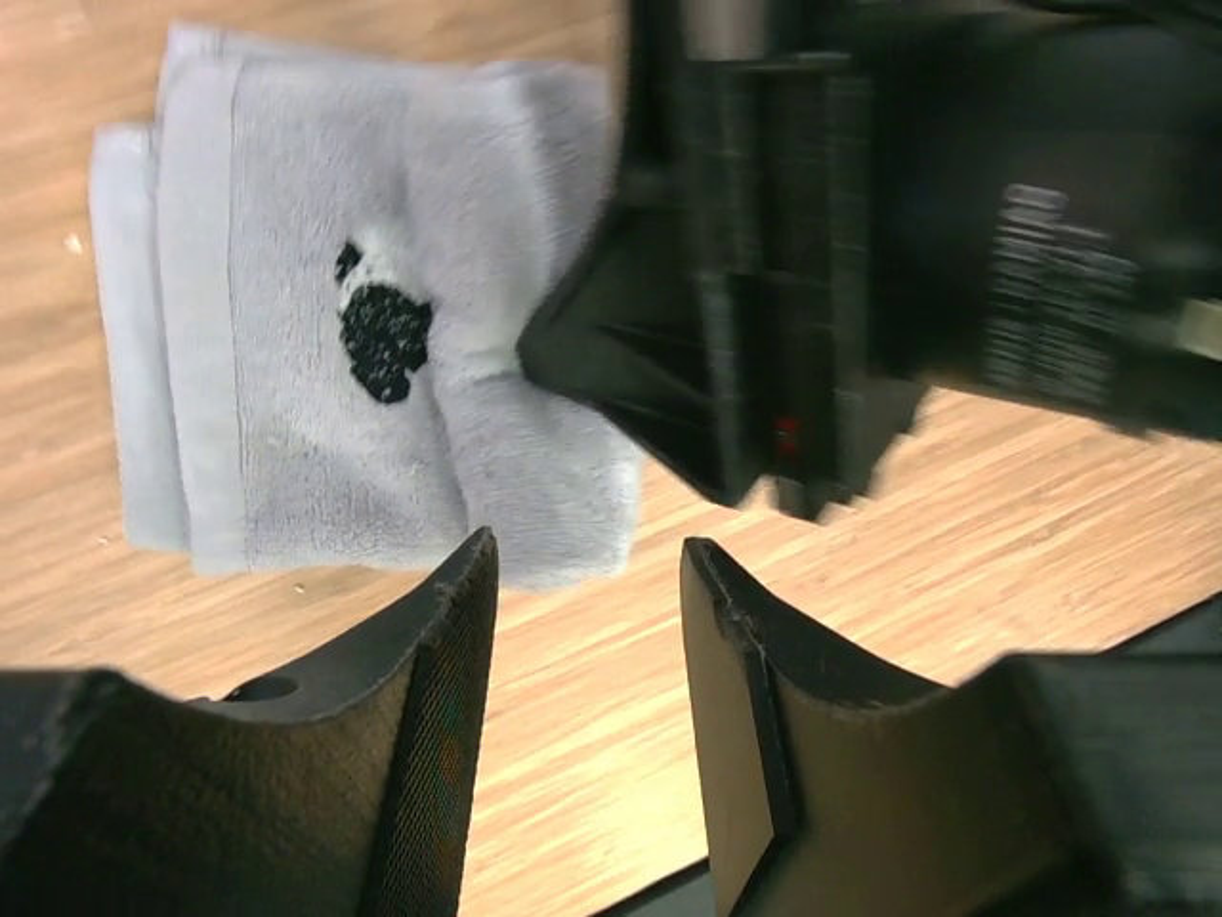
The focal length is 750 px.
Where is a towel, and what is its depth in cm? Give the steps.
Position in the image: (363, 220)
Endpoints: (354, 562), (378, 62)
Size in the image = √((378 − 354)² + (562 − 62)²) = 501 px
True size ≈ 13.9 cm
Depth = focal length × true size ÷ size in the image = 750 × 13.9 ÷ 501 = 20.8 cm
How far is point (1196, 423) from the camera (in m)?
0.095
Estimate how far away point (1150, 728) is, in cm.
3.3
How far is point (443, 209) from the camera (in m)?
0.193
